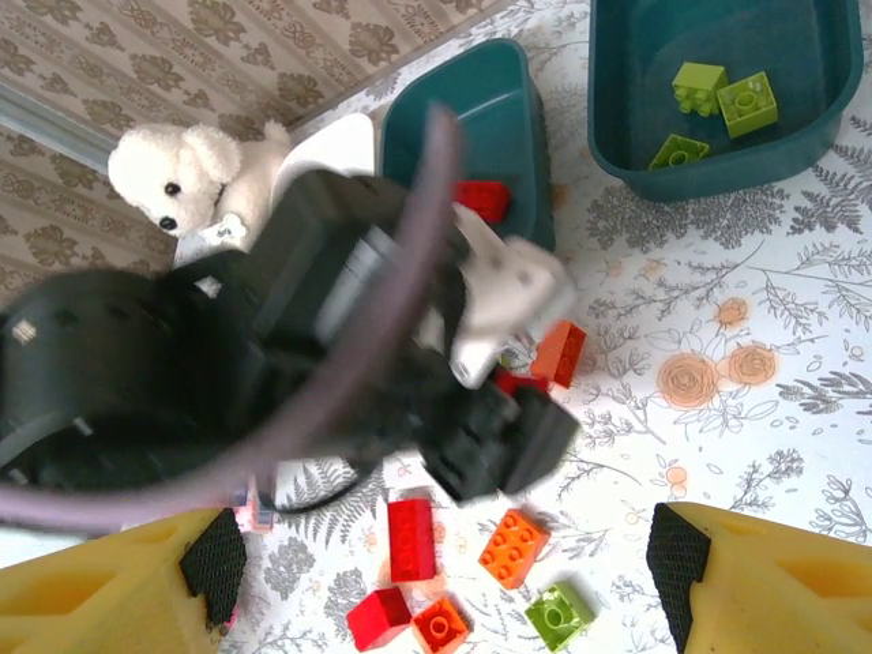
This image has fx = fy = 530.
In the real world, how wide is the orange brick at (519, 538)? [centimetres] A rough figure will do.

3 cm

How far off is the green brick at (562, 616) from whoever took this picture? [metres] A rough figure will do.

0.35 m

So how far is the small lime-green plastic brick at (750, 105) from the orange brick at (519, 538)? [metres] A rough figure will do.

0.35 m

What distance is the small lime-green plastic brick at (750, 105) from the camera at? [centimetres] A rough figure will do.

37 cm

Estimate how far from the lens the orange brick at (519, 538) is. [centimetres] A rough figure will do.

38 cm

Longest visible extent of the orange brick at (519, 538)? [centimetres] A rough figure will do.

5 cm

